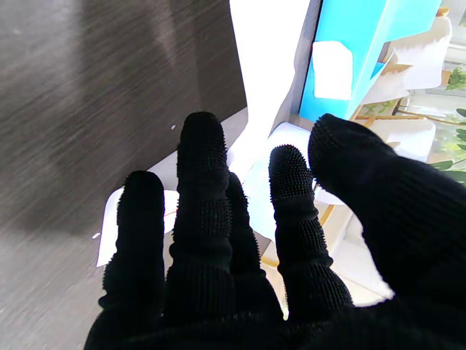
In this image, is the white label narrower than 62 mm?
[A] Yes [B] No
[A]
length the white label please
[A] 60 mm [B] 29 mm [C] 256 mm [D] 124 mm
[A]
